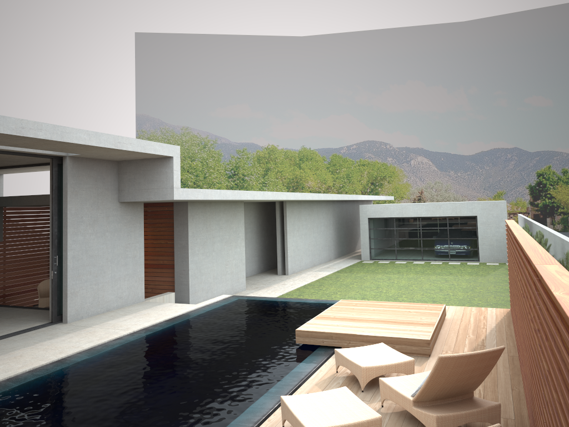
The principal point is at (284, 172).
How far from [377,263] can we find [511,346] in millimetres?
16077

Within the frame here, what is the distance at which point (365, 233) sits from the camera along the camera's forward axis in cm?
2468

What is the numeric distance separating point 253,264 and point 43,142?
13.4 meters

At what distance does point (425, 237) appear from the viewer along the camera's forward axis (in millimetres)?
23691

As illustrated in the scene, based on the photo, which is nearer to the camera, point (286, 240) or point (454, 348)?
point (454, 348)

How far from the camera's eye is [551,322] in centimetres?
228

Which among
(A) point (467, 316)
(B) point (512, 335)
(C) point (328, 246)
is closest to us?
(B) point (512, 335)

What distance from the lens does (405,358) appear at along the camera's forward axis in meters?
5.87

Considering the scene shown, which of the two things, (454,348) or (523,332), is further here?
(454,348)

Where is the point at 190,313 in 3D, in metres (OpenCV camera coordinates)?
(-1.92, 2.91, 10.09)

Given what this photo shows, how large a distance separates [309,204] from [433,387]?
18.0 metres

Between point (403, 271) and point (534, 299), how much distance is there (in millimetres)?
17682

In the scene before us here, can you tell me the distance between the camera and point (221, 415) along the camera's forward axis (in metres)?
5.12

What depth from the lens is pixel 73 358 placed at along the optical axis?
7272mm

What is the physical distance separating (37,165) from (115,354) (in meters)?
5.58

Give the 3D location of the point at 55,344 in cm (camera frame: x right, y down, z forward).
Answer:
(-373, 282, 801)

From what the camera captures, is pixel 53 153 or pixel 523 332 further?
pixel 53 153

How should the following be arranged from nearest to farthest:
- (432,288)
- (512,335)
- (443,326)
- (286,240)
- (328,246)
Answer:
(512,335), (443,326), (432,288), (286,240), (328,246)

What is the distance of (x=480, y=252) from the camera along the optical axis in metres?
22.6

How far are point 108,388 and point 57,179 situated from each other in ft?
16.7

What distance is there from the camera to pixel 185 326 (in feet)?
29.8

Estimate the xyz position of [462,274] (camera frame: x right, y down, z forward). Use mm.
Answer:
(6775, 3904, 18680)

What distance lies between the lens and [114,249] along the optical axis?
1082 cm
